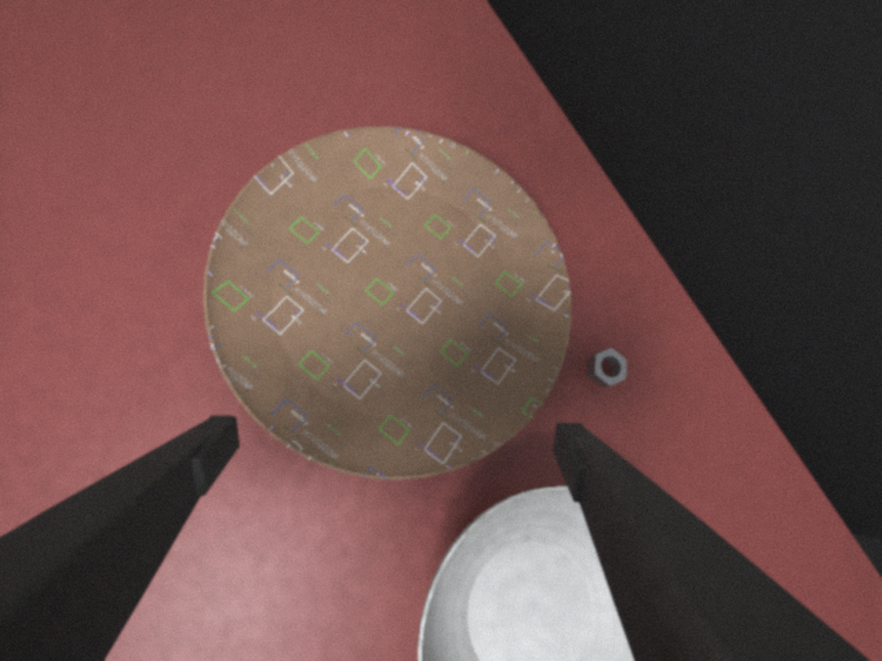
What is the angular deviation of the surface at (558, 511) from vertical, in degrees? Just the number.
41
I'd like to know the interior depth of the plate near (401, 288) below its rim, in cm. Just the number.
1.4
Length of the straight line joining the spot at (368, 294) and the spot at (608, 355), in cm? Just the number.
14.1
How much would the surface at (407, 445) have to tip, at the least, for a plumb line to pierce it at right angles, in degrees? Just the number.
23
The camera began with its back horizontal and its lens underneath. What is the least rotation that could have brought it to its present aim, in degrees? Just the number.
17
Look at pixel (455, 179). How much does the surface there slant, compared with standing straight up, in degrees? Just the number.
68
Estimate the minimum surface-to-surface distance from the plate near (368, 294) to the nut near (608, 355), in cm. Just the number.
2.2
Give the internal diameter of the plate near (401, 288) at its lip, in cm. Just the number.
19.0
